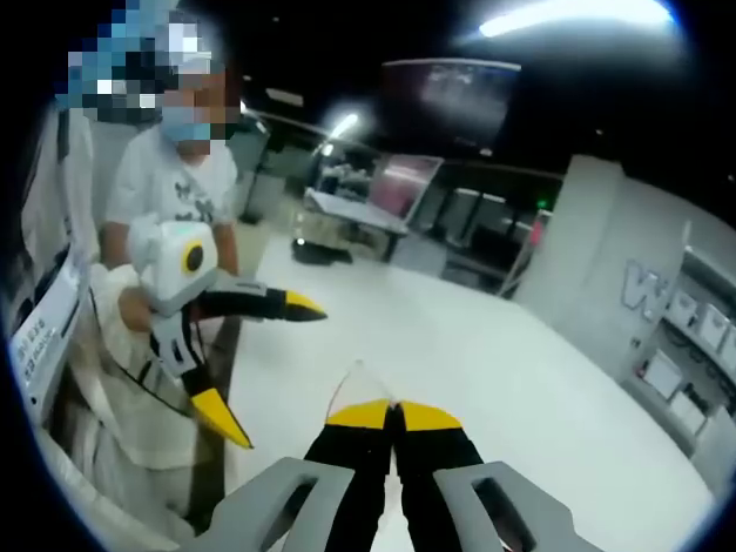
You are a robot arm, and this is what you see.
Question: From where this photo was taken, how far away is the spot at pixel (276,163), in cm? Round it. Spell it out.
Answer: Three hundred forty-seven centimetres.

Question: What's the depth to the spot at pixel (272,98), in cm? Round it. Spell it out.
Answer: Three hundred thirteen centimetres.

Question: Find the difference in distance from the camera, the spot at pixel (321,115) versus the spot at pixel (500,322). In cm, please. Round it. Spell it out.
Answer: Two hundred sixty-nine centimetres.

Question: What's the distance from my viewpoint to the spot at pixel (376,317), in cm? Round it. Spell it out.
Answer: Forty-five centimetres.

